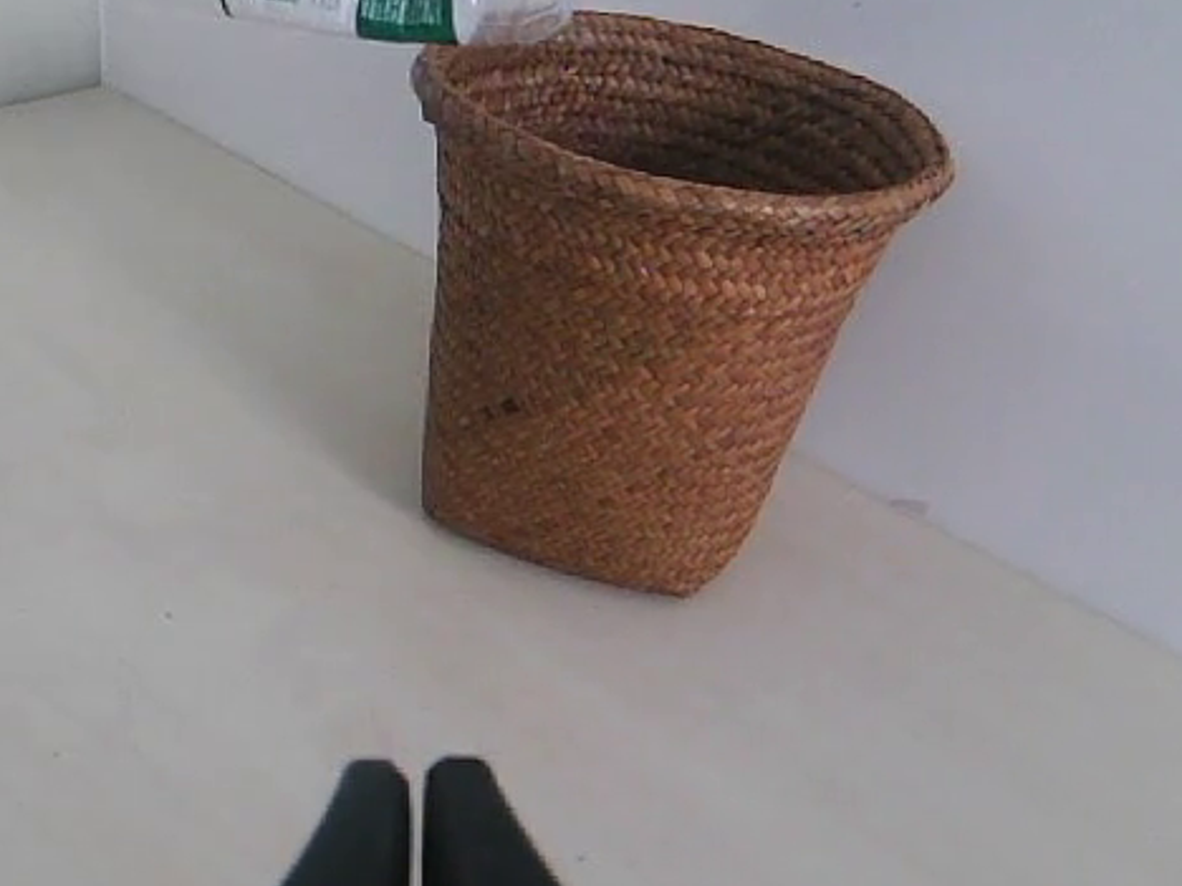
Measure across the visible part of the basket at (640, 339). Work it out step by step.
Real size ≈ 30.7 cm
Opposite edges: (525, 558), (715, 30)
Size in the image = √((715 − 525)² + (558 − 30)²) = 561 px
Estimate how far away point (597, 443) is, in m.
0.597
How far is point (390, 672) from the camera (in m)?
0.601
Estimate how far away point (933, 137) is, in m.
0.584
